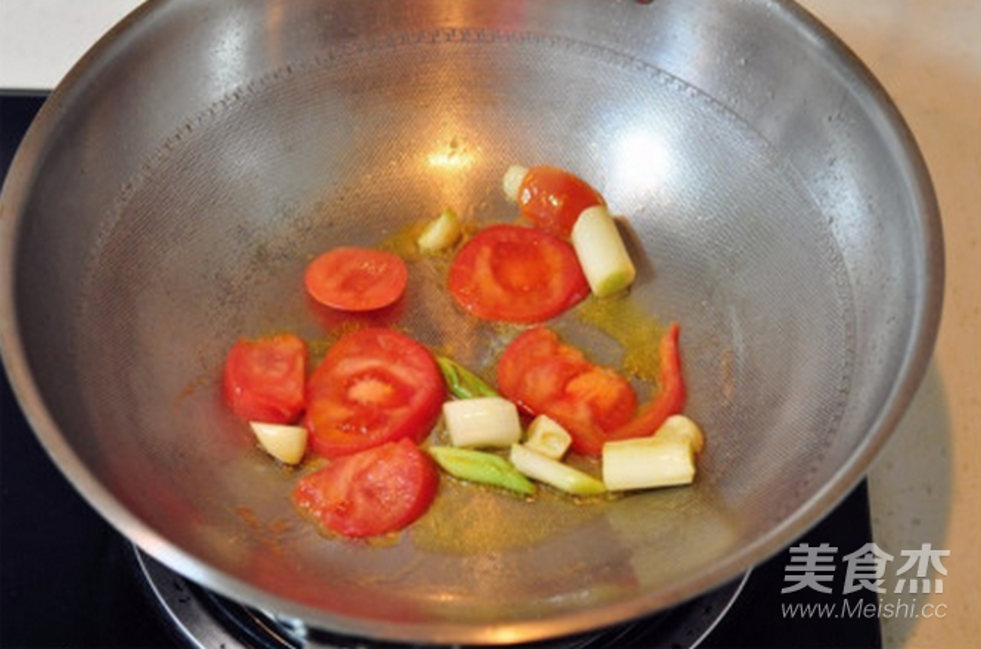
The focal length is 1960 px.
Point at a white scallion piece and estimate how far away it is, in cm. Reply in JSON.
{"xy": [553, 472], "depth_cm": 72.0}
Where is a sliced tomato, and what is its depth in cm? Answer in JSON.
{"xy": [371, 490], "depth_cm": 71.5}
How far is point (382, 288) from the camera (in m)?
0.776
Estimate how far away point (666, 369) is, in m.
0.754
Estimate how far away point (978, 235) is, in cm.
81.7
